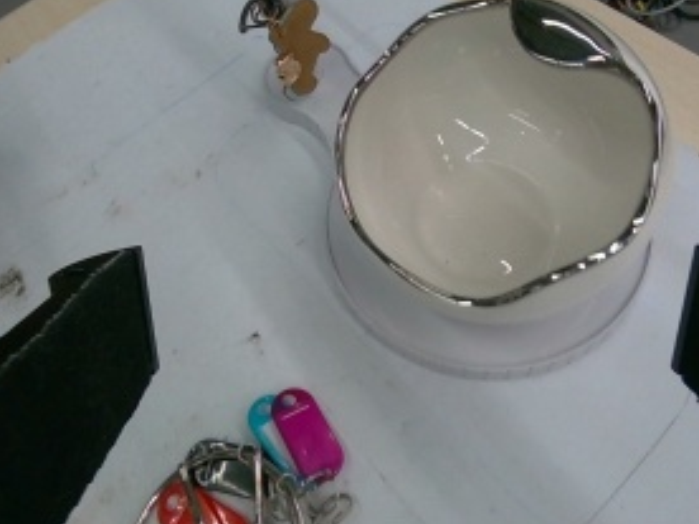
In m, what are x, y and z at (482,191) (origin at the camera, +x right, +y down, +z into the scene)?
(0.070, -0.037, 0.288)

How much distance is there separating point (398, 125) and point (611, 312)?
132 millimetres

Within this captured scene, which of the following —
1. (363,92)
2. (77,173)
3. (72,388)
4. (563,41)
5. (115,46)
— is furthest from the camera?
(115,46)

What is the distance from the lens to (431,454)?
253 mm

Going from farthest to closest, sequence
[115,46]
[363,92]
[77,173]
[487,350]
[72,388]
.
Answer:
1. [115,46]
2. [77,173]
3. [487,350]
4. [363,92]
5. [72,388]

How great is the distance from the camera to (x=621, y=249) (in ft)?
0.620

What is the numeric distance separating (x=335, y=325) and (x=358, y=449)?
0.203ft

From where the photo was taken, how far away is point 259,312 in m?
0.295

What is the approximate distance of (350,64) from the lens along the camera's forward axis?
341mm

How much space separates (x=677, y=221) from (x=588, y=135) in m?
0.099

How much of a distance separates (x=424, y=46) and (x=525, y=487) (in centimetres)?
19.7

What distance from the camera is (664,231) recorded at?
0.280 m

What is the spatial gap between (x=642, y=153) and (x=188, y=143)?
0.263 meters

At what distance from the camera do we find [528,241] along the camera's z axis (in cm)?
27.5

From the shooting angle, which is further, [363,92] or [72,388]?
[363,92]

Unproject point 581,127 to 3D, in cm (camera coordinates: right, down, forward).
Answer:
(9.6, -5.6, 22.5)

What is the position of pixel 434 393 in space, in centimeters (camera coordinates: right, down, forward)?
(4.0, 6.3, 26.5)

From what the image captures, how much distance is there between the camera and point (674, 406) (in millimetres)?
247

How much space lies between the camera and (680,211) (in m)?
0.284

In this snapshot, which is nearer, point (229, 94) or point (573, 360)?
point (573, 360)

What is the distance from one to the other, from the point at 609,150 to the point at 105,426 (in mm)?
200

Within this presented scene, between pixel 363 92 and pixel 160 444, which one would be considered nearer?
pixel 363 92

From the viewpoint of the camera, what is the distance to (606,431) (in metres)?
0.247
